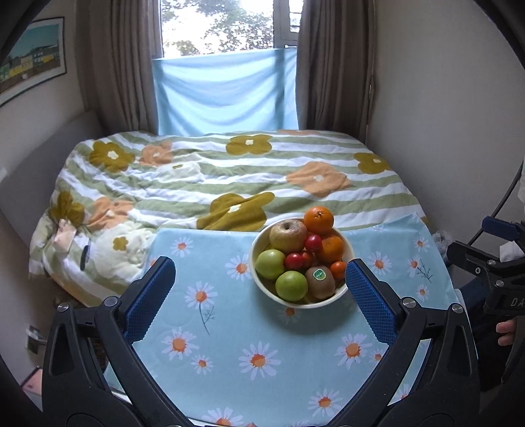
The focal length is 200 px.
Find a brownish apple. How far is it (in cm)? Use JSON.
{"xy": [288, 235], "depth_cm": 34.9}
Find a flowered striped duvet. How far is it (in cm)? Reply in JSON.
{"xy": [213, 177], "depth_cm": 93.7}
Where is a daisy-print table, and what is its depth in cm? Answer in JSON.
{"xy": [230, 345], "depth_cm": 26.0}
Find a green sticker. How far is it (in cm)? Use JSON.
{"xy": [319, 274], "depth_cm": 31.3}
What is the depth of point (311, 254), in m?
0.349
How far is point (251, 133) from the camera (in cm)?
124.6
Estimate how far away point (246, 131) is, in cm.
131.1
